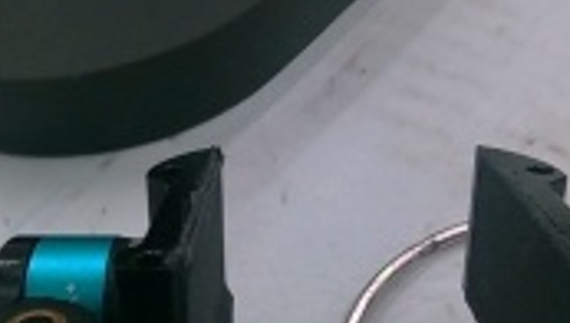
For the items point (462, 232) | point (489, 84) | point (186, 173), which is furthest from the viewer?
point (489, 84)

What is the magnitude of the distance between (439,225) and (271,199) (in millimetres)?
43

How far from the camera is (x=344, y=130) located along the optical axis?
19.6cm

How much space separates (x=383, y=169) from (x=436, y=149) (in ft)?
0.052

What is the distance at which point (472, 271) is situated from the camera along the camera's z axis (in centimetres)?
11.7

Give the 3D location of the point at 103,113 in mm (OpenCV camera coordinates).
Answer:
(-46, -12, 182)

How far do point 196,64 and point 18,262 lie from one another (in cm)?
10.6

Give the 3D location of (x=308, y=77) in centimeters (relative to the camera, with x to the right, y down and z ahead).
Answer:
(0.7, -2.4, 20.9)

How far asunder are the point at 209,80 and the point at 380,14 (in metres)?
0.065

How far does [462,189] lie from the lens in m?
0.182

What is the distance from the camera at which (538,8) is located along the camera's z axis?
223mm

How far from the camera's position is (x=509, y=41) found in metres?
0.214

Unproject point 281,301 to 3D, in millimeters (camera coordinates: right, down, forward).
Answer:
(-1, 33, 165)

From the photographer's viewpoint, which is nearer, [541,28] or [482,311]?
[482,311]

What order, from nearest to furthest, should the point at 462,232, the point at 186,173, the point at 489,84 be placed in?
the point at 186,173
the point at 462,232
the point at 489,84

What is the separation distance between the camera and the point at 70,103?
6.97 inches

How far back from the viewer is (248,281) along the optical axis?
0.169 m

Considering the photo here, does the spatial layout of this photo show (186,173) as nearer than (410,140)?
Yes

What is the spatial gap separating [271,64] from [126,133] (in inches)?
1.77

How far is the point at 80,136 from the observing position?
0.187 meters

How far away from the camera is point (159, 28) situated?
0.223 metres
